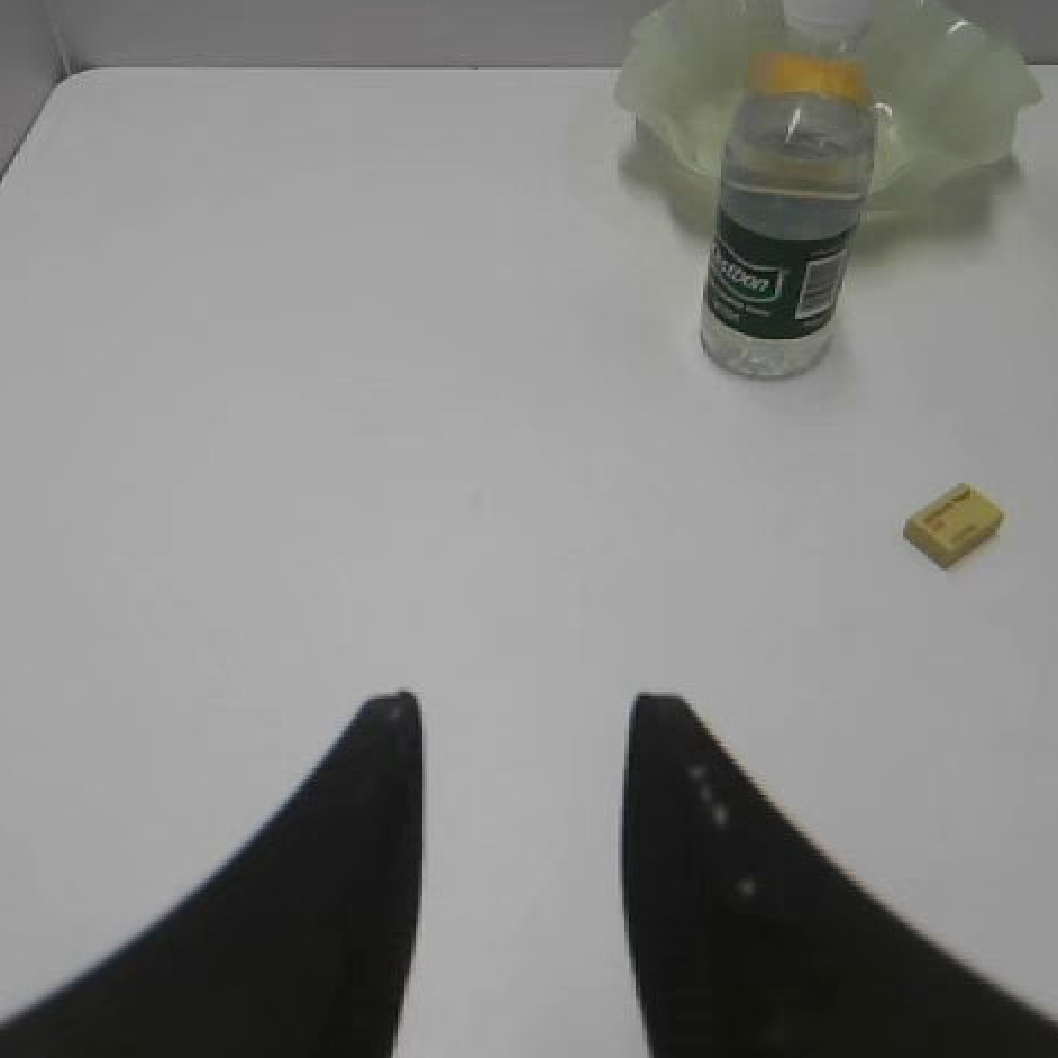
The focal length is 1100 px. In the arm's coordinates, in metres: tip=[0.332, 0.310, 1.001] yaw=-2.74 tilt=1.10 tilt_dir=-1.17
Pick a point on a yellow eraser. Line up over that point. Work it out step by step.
Yellow eraser: at (953, 524)
Spot straight below the gripper: below the image
Error right in the image ≈ 0.176 m
Error up in the image ≈ 0.220 m
Image right, in the arm's axes = (cos(yaw), sin(yaw)) = (cos(-2.74), sin(-2.74)) = (-0.920, -0.391)
Image up, in the arm's axes = (-sin(yaw), cos(yaw)) = (0.391, -0.920)
Move = error right * image right + error up * image up = 0.176 * (-0.920, -0.391) + 0.220 * (0.391, -0.920) = (-0.076, -0.271) m
New position = tip + move = (0.332, 0.310) + (-0.076, -0.271) = (0.256, 0.039) m
Distance to move = sqrt((-0.076)^2 + (-0.271)^2) = 0.281 m
Lined up before moving (within 0.02 m)? 0.281 >= 0.02, so no
